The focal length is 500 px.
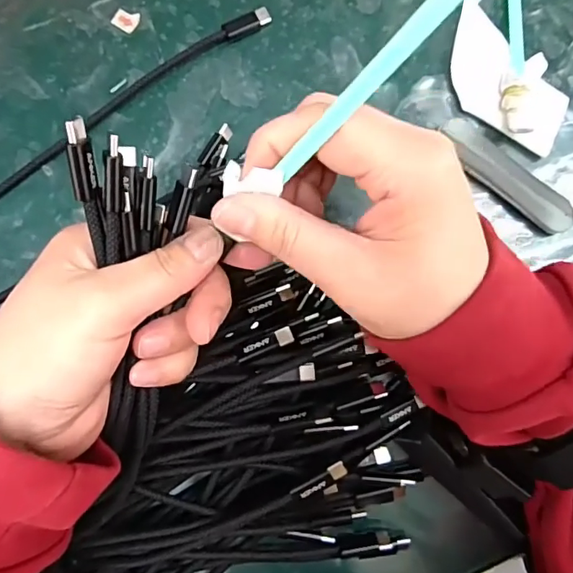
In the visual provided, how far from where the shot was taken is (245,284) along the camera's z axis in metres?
0.23

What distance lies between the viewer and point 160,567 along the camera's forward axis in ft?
0.78

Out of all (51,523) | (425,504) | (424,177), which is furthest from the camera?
(425,504)

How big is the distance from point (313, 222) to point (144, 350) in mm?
80

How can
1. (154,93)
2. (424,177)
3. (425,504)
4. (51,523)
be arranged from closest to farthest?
(424,177) < (51,523) < (154,93) < (425,504)

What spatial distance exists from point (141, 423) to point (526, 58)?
263 mm

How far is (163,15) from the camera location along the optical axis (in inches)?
10.29

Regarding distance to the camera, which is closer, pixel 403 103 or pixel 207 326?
pixel 207 326

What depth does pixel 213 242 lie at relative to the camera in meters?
0.19

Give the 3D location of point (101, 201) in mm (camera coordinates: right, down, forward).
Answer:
(-62, -29, 168)

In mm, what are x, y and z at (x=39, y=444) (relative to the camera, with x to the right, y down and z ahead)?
(-83, 53, 173)

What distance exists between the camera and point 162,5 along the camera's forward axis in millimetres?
262

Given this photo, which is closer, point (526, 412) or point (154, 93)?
point (526, 412)

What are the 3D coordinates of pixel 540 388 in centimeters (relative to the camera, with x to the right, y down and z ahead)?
(9.2, 3.6, 17.7)

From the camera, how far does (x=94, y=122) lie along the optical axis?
10.01 inches

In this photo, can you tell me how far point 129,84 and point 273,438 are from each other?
0.20 meters

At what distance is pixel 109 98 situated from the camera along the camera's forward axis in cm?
25.7

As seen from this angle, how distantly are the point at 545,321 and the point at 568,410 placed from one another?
0.105ft

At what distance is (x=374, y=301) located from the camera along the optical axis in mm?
164

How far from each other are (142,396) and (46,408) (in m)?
0.04

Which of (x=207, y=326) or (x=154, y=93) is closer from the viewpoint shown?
(x=207, y=326)

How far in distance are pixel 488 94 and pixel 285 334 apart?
0.17 meters

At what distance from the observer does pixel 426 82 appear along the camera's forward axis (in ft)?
0.86
